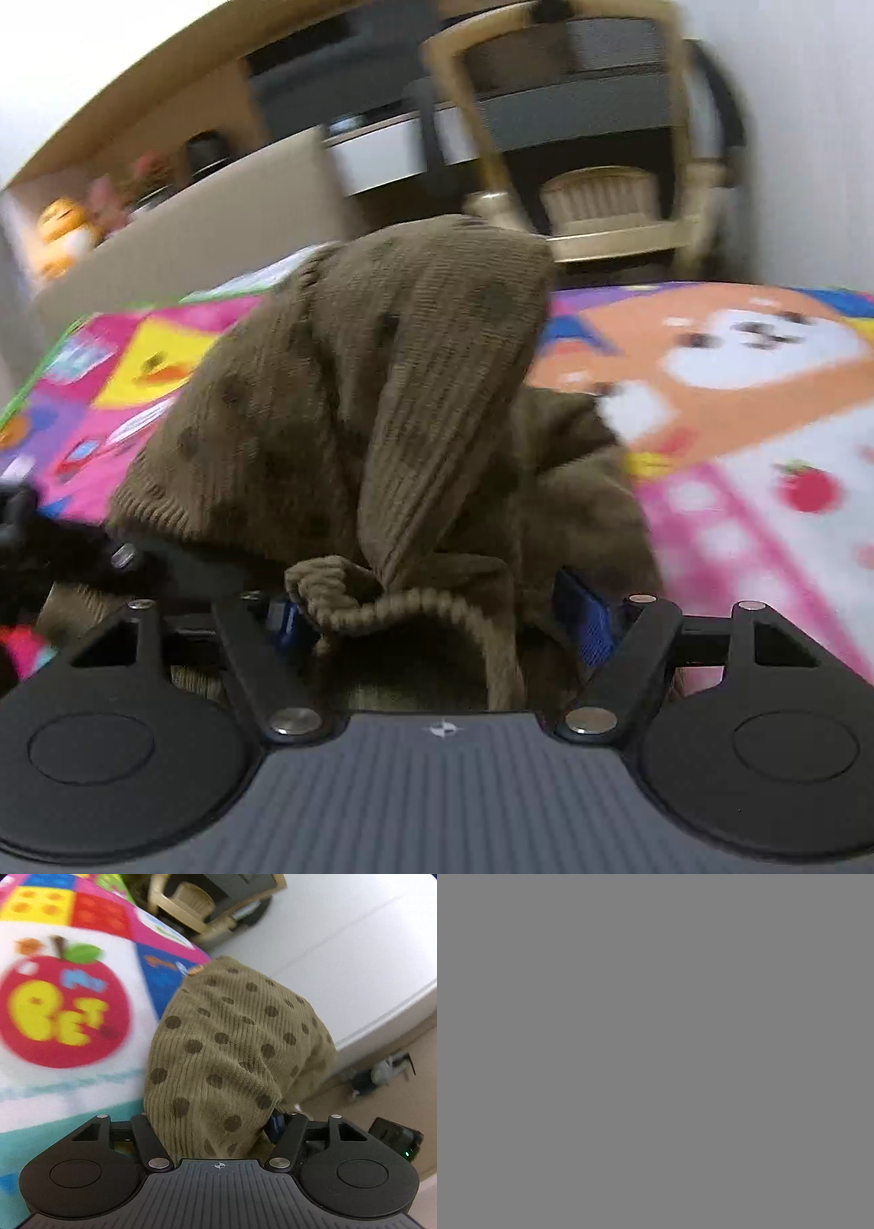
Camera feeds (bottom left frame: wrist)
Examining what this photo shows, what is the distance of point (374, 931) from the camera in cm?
47.5

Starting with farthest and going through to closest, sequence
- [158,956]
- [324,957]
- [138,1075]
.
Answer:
[324,957], [158,956], [138,1075]

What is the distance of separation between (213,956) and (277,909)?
421 millimetres

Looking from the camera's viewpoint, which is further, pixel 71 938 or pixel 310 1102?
pixel 310 1102

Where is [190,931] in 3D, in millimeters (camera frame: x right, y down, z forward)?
(-130, -550, 808)

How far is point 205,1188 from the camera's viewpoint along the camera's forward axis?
0.049 meters

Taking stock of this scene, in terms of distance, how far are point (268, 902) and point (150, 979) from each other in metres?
0.916

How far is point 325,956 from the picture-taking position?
61.1 centimetres

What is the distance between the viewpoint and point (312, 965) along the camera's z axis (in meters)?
0.644

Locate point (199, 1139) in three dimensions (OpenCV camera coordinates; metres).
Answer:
(-0.010, 0.042, 0.092)

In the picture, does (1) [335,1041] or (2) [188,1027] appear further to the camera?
(1) [335,1041]

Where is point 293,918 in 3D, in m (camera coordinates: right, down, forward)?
(0.328, -0.593, 0.711)

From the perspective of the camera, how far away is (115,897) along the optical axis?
210 millimetres

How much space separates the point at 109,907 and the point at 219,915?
76.9 centimetres

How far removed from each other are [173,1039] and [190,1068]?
0.064ft

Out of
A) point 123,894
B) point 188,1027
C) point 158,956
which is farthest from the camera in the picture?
point 123,894

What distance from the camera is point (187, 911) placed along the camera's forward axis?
2.357 feet

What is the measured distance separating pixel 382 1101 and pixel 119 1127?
1.103m

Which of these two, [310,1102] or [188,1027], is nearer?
[188,1027]

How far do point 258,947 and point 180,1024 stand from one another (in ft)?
2.825

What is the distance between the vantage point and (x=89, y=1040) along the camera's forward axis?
0.385 feet

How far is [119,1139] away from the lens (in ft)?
0.256

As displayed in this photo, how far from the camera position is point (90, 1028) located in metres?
0.122
